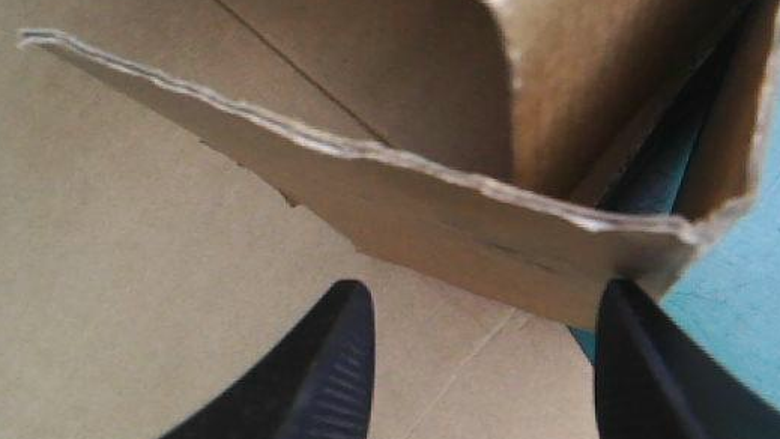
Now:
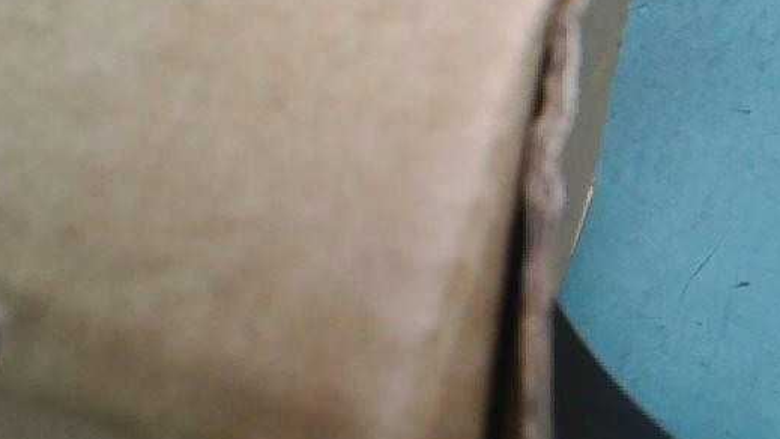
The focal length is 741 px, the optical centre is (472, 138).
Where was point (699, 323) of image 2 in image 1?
out of view
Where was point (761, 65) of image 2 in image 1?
out of view
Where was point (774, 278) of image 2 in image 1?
out of view
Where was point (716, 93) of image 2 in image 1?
out of view
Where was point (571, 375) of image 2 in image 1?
on the gripper
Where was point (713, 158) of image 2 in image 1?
out of view
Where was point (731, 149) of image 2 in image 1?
out of view
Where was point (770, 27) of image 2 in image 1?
out of view
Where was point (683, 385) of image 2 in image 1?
[758, 242]
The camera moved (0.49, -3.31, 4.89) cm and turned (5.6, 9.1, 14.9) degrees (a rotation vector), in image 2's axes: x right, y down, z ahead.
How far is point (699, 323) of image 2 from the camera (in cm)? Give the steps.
Same point in image 1: out of view, so can't triangulate
Depth by eye ≈ 22.8 cm
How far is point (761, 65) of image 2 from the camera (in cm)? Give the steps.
Same point in image 1: out of view, so can't triangulate
Depth by eye ≈ 25.1 cm
